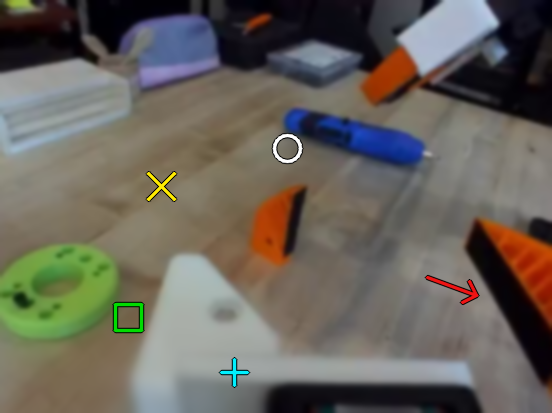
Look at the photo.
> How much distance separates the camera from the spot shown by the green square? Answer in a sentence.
That's 33.8cm.
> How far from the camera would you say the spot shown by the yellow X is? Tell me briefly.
About 49.2cm from the camera.
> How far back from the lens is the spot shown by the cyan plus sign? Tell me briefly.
Depth: 8.5cm.
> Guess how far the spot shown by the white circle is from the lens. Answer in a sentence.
The spot shown by the white circle sits about 60.7cm away.
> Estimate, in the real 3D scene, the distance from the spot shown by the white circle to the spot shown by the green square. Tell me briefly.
Best guess: 34.9cm.
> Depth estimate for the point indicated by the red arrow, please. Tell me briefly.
40.5cm.
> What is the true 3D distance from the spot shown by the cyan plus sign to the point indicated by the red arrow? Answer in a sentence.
My estimate is 38.3cm.
